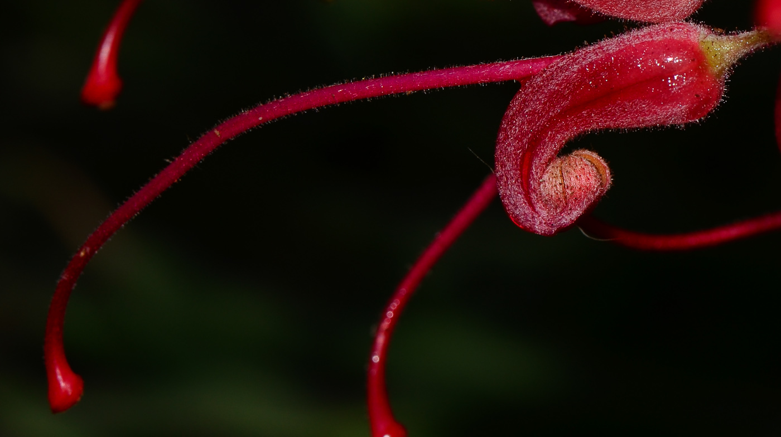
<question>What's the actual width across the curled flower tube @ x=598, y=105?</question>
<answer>To grasp the curled flower tube @ x=598, y=105, the gripper must open about 0.5 centimeters.</answer>
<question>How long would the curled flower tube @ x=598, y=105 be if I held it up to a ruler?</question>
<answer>The true length of the curled flower tube @ x=598, y=105, not its pixel size, is 1.2 centimeters.</answer>
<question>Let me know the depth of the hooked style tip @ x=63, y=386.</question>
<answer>The hooked style tip @ x=63, y=386 sits 5.6 centimeters from the camera.</answer>
